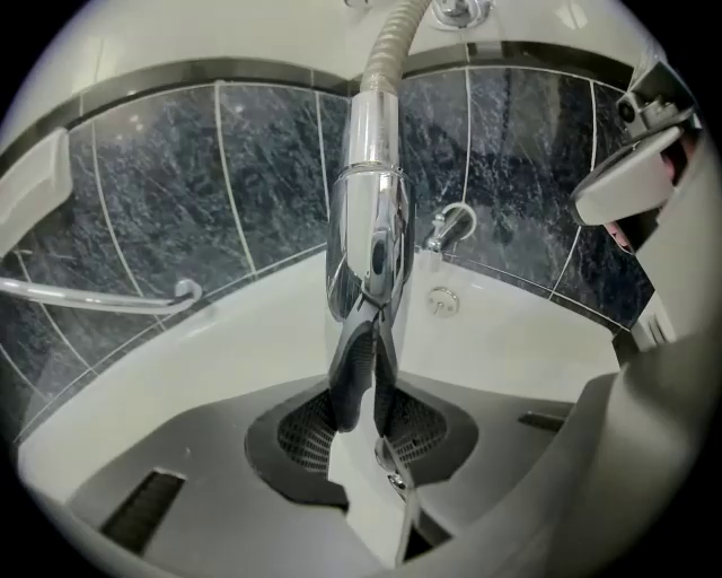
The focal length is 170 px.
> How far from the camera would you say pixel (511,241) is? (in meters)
0.261 meters
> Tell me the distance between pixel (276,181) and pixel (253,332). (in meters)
0.313 meters
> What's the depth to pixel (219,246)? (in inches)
11.1 inches
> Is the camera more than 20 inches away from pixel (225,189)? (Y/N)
N
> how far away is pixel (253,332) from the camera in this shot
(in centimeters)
26.9 centimeters
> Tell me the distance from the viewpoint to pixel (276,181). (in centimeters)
31.6 centimeters
